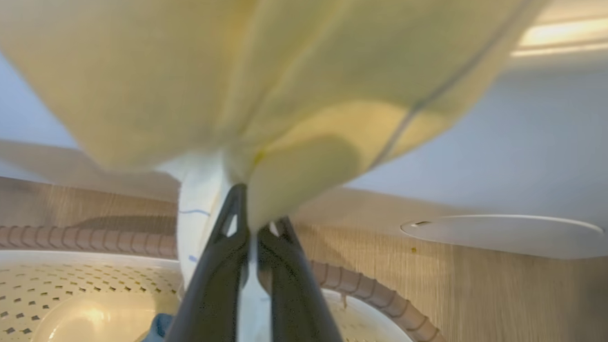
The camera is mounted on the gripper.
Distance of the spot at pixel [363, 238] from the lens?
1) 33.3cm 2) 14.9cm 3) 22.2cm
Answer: 1
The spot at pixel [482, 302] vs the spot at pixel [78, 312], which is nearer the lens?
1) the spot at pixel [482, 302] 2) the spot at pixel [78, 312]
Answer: 2
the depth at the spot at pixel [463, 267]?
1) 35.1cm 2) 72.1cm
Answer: 1
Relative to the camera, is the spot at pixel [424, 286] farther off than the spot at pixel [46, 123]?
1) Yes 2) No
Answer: 1
